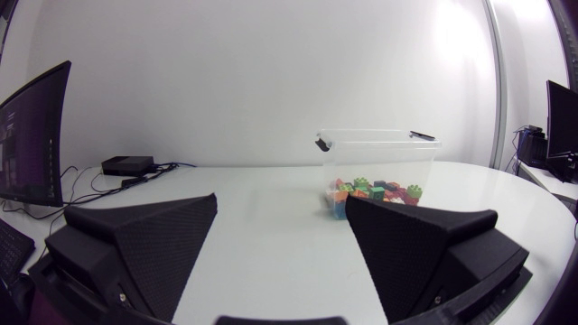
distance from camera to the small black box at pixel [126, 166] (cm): 64
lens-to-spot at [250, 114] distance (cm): 77
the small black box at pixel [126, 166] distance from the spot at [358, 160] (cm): 81
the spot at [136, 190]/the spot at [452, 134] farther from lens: spot at [452, 134]
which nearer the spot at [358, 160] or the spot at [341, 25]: spot at [358, 160]
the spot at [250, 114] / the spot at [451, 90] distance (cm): 101
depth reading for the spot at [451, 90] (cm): 76
